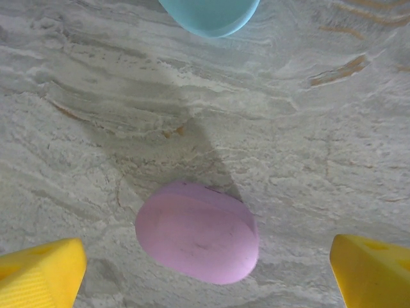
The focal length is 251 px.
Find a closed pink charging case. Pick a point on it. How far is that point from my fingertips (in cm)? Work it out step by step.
Where the fingertips would meet: at (208, 249), depth ≈ 9.3 cm
Closed pink charging case: at (197, 232), depth ≈ 11.2 cm
Ahead = object depth - fingertip depth = 11.2 - 9.3 = 1.9 cm
Right of the fingertips ≈ -0.5 cm
Down from the fingertips ≈ -0.1 cm
Total distance = sqrt(ahead^2 + right^2 + down^2) = sqrt(1.9^2 + (-0.5)^2 + (-0.1)^2) = 2.0 cm
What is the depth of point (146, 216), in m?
0.118
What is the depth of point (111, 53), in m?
0.123
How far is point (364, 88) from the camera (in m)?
0.108
